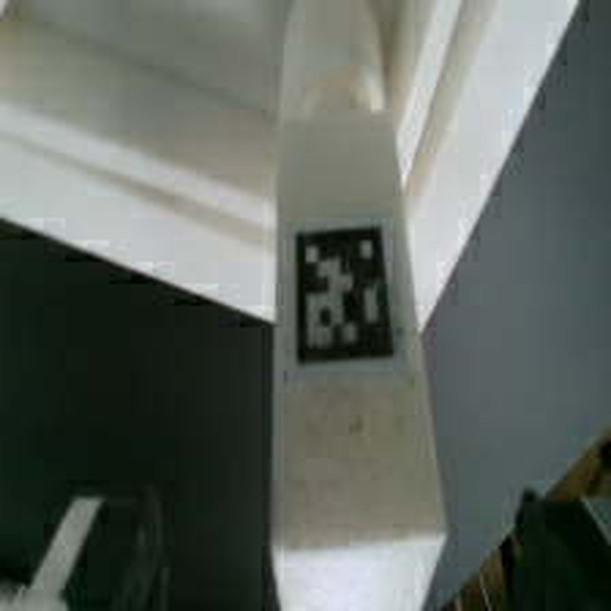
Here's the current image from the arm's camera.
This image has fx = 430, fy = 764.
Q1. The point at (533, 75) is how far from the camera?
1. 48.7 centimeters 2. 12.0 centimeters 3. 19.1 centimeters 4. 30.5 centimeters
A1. 2

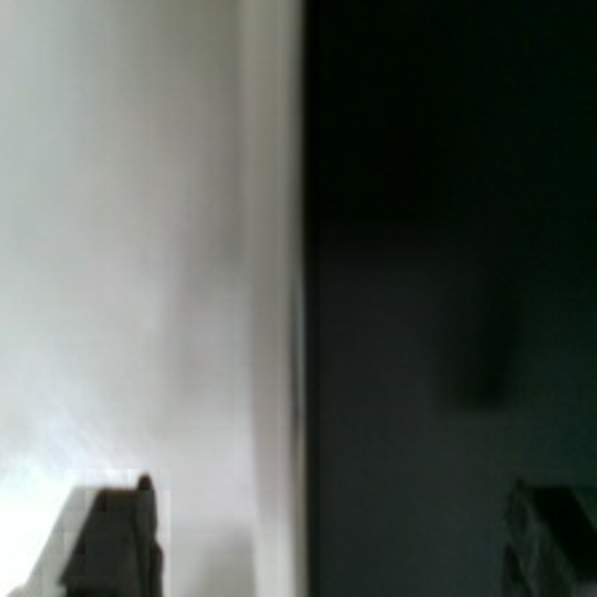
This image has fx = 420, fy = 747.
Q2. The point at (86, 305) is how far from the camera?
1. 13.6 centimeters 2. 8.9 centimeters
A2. 2

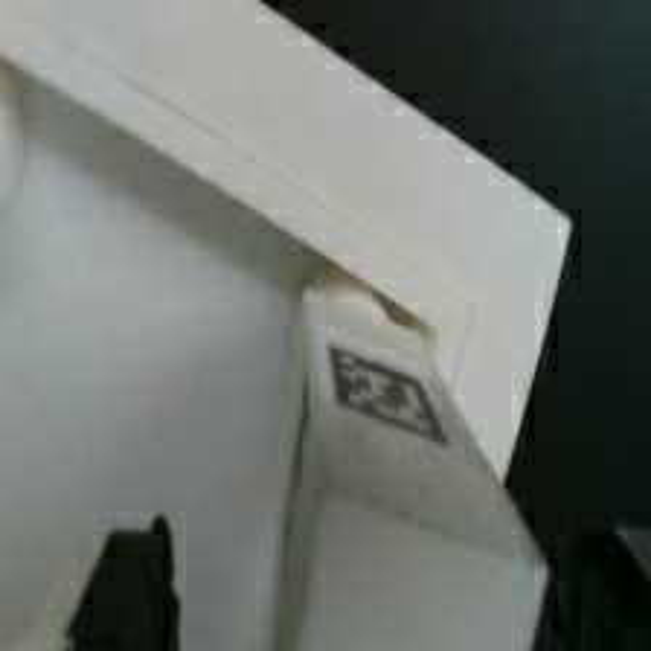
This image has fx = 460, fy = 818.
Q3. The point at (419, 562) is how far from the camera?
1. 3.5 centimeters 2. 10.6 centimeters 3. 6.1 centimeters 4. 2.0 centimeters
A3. 3

